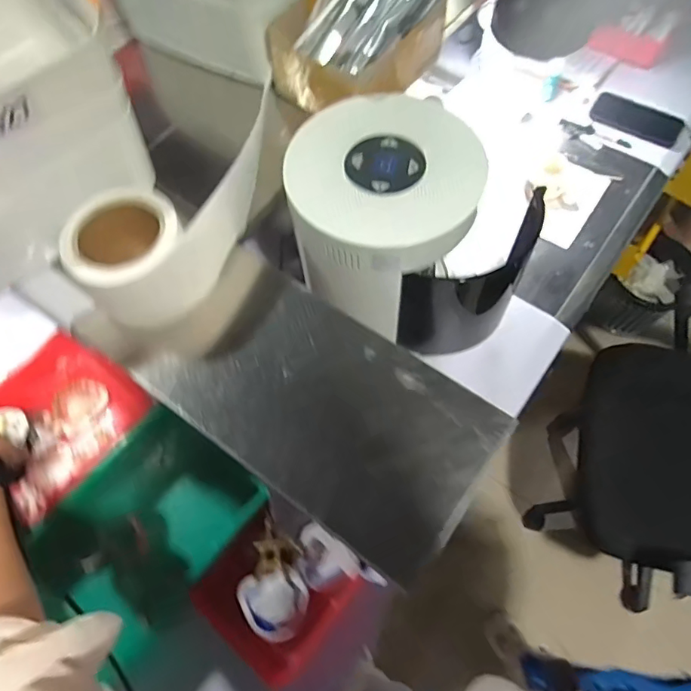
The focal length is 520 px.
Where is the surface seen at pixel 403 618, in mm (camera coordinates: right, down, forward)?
(162, 757, 1451)

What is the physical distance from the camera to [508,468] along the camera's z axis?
5.387 ft

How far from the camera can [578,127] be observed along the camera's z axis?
1.077 metres

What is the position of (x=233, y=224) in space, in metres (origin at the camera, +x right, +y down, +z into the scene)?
(-0.132, -0.143, 0.618)

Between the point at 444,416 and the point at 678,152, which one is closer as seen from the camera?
the point at 444,416

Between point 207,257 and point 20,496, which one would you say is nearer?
point 207,257

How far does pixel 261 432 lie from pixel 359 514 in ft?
0.436

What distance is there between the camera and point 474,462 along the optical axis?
521 millimetres

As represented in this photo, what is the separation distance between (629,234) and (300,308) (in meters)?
0.725

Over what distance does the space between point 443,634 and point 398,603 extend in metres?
0.150

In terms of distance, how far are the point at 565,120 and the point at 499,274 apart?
2.051 feet

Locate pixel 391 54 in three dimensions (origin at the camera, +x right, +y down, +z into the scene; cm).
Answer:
(6.0, -37.6, 67.6)

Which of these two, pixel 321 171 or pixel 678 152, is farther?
pixel 678 152

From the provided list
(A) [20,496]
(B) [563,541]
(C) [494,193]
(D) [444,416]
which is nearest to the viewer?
(D) [444,416]

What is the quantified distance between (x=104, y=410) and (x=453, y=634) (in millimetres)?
1177

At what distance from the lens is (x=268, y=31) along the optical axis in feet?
2.270

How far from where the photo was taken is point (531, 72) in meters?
1.045

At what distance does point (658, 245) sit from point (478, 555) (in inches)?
48.17

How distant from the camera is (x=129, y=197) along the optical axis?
21.67 inches

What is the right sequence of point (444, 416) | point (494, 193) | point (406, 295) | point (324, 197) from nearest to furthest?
point (444, 416)
point (324, 197)
point (406, 295)
point (494, 193)

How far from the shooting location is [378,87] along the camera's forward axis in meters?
0.695

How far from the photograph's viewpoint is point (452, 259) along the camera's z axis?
1112 mm

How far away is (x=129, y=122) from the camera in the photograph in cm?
59.9
